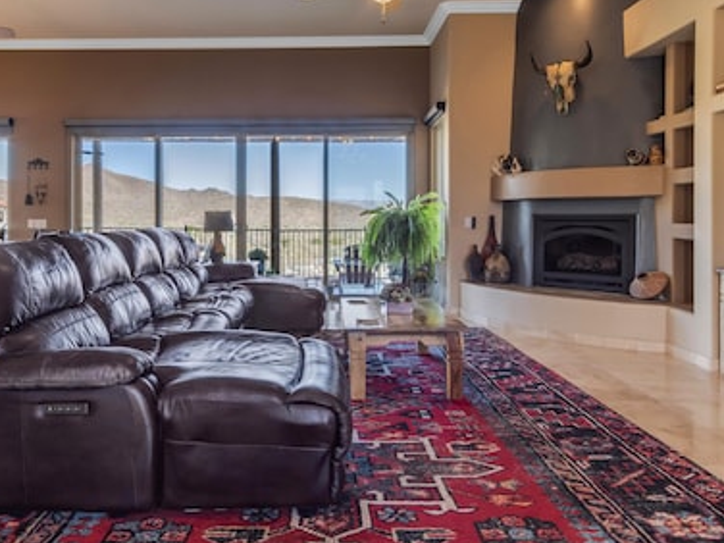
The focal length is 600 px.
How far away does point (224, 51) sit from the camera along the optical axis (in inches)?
285

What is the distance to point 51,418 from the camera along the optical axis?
208 cm

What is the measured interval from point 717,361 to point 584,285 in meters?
1.46

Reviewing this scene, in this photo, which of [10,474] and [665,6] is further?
[665,6]

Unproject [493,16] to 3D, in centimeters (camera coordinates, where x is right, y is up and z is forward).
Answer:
(137, 269, 621)

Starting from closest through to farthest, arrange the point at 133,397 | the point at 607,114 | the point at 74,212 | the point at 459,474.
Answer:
the point at 133,397, the point at 459,474, the point at 607,114, the point at 74,212

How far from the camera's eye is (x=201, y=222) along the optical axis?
297 inches

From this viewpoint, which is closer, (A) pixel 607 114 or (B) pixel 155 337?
(B) pixel 155 337

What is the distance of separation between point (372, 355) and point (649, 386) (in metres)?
1.89

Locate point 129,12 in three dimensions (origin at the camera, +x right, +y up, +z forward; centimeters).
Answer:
(-253, 282, 614)

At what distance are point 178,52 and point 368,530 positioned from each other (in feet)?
21.8

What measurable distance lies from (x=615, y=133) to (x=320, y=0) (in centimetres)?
311

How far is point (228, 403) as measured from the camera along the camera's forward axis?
215 cm

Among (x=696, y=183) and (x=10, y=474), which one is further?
(x=696, y=183)

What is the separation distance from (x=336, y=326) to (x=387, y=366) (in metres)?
0.86

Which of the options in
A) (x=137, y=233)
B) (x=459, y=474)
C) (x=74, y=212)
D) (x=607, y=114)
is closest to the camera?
(x=459, y=474)

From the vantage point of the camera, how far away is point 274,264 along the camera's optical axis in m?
7.63

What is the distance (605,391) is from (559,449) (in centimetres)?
110

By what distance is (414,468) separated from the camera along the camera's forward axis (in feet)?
8.79

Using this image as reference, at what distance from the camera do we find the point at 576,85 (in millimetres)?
5564

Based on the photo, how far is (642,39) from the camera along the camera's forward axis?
4994 millimetres

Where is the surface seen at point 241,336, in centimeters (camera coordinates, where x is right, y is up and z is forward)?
(-60, -31, 297)

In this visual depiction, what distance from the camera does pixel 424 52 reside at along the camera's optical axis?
7.35 metres
